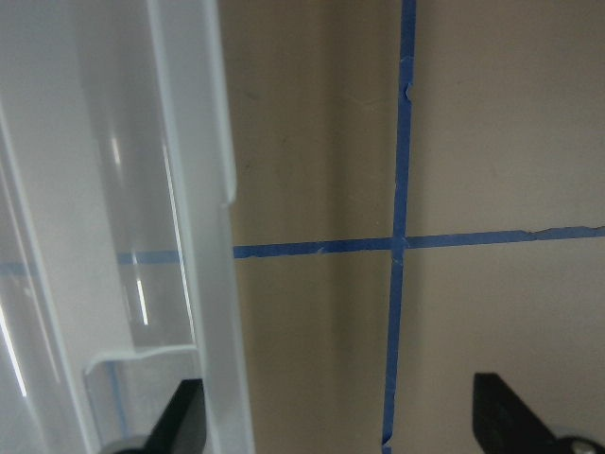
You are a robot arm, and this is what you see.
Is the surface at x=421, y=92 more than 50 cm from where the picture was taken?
No
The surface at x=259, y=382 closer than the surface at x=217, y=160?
No
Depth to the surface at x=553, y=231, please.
35.9 cm
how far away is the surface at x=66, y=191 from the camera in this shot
30.7 cm
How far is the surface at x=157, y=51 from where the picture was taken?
28.5 cm
